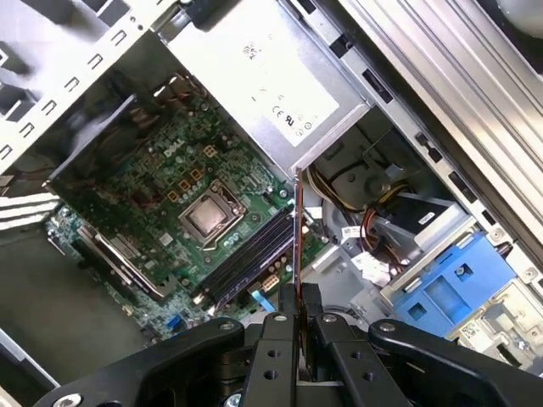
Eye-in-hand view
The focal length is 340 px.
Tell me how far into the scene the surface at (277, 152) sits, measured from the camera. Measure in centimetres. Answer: 24.1 cm.
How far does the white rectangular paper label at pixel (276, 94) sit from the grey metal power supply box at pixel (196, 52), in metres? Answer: 0.063 m.
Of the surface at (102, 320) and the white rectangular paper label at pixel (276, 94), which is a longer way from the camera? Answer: The surface at (102, 320).
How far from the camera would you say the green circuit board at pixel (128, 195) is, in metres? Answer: 0.390 m.
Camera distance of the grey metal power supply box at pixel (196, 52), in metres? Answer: 0.232 m.
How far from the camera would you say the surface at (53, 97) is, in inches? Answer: 8.8 in.
